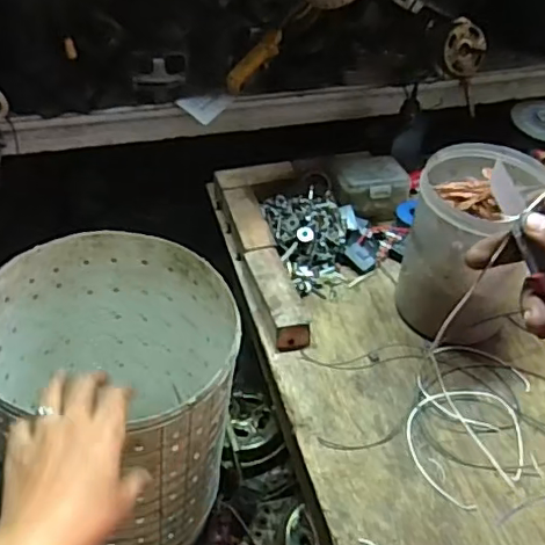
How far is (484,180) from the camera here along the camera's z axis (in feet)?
2.21

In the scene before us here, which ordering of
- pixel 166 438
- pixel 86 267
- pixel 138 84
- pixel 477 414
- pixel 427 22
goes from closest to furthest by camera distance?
pixel 166 438, pixel 477 414, pixel 86 267, pixel 138 84, pixel 427 22

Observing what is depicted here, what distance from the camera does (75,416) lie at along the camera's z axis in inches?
17.86

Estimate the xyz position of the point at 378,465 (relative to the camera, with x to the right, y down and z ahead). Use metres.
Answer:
(0.101, 0.183, 0.613)

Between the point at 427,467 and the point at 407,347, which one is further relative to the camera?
the point at 407,347

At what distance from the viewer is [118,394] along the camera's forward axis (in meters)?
0.48

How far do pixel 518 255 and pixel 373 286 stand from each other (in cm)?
40.5

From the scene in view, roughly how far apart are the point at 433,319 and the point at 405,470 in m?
0.17

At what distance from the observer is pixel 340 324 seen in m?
0.74

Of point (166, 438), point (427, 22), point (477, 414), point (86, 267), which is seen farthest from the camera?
point (427, 22)

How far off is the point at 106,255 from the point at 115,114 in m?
0.23

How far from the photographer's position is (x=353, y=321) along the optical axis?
29.07 inches

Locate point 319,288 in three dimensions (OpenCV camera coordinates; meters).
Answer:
(0.056, 0.019, 0.771)

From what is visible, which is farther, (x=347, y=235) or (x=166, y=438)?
(x=347, y=235)

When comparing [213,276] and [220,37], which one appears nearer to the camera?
[213,276]

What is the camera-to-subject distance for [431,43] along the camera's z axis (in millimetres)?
938

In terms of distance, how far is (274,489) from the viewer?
884 mm

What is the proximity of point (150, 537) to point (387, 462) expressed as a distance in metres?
0.29

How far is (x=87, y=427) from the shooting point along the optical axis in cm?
44.6

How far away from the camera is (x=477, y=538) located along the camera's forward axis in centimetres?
56.5

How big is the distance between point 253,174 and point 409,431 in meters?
0.41

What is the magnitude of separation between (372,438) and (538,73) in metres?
0.67

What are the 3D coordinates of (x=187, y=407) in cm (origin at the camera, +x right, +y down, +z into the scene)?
(-7.6, 12.1, 57.8)
